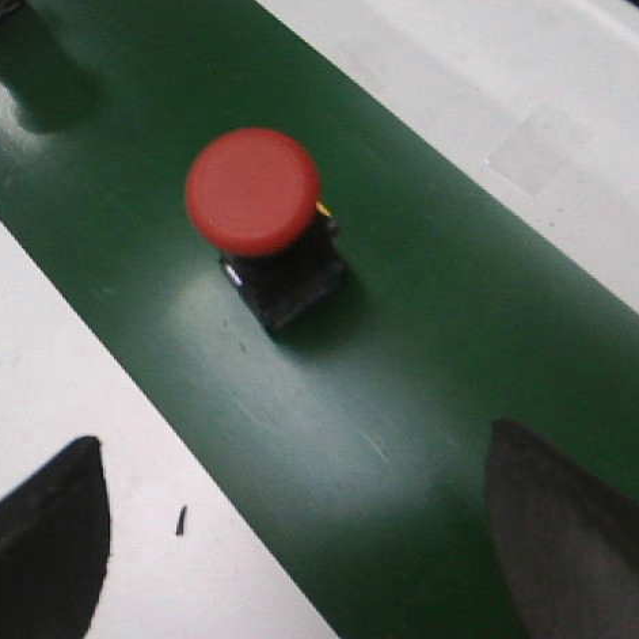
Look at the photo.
What lateral correction lines the TCP up with the red button near (254, 181)?
Answer: 1.3 centimeters left
Are the gripper and the green conveyor belt near (341, 429) aligned to within 3 centimeters? True or false?
Answer: false
Is the gripper going to be short of the red button near (254, 181) even after moving 4 centimeters in the direction it points? True or false?
Answer: true
The red button near (254, 181): does the gripper go up or down in its camera picture to point straight at it?
Answer: up
How far forward is the green conveyor belt near (341, 429), measured from the fingertips along where the gripper points?
Answer: 10.3 centimeters
